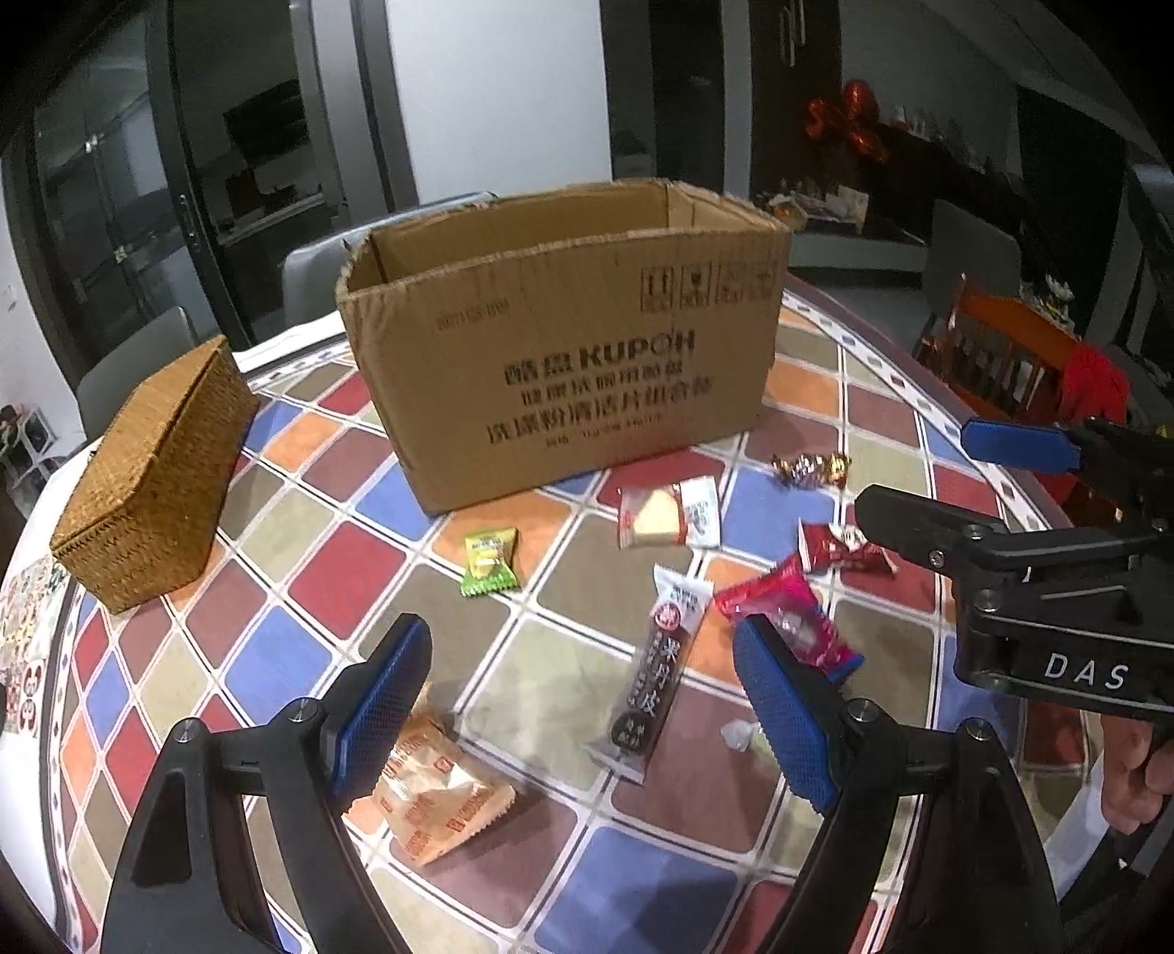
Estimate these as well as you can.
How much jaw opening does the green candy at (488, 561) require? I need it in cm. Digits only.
2.6
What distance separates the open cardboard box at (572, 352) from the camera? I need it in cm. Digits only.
21.1
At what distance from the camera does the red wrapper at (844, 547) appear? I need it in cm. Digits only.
21.3
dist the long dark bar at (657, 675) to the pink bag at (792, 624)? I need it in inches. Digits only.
2.5
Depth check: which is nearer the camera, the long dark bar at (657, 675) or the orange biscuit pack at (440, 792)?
orange biscuit pack
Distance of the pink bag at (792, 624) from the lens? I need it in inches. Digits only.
7.0
